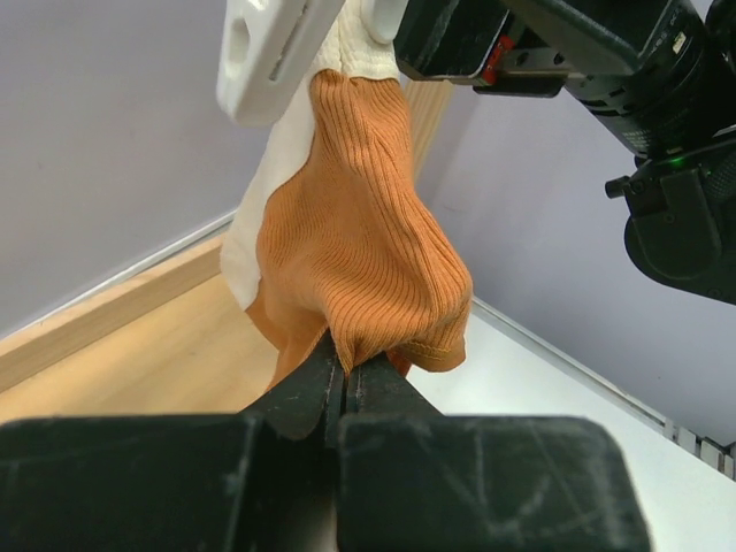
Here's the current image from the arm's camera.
| measured distance pixel x=374, y=412 to pixel x=669, y=533 (inches) | 22 |
| farthest of pixel x=263, y=378 and pixel x=194, y=221 | pixel x=194, y=221 |
| distance from pixel x=78, y=107 to pixel x=263, y=378 (inches) | 12 |
